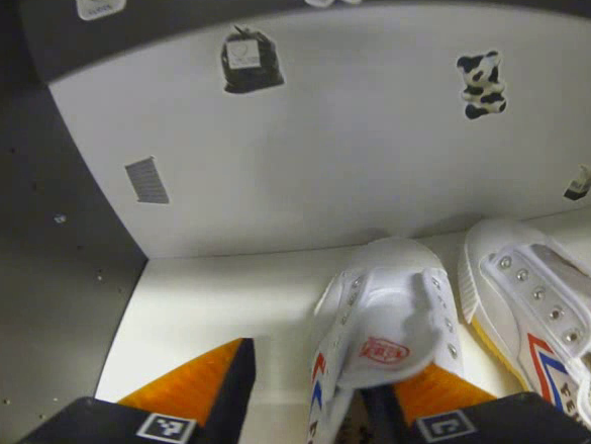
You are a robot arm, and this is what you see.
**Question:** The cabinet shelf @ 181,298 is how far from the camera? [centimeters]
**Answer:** 24.3 cm

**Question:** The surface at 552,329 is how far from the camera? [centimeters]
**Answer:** 10.8 cm

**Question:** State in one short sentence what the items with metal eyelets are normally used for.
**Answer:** They are worn on the feet for walking.

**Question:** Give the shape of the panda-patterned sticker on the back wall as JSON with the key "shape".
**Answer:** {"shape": "teddy bear"}

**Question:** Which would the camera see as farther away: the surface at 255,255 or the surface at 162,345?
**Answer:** the surface at 255,255

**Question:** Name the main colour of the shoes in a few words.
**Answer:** White

